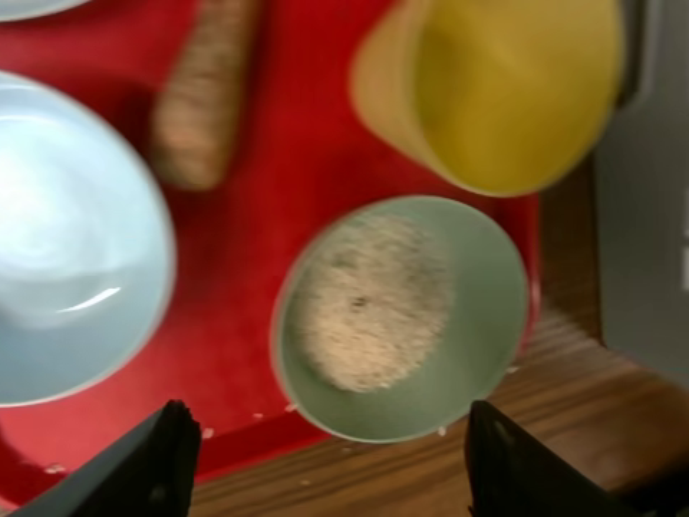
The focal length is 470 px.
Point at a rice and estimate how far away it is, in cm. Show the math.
Location: (375, 293)
Endpoints: (326, 378), (422, 228)
Span in pixels = sqrt((422 - 326)^2 + (378 - 228)^2) = 178 px
Real span ≈ 9.1 cm
Depth = focal length * real span / span in pixels = 470 * 9.1 / 178 = 24.0 cm
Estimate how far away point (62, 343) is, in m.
0.192
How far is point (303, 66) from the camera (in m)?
0.202
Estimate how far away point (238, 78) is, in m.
0.178
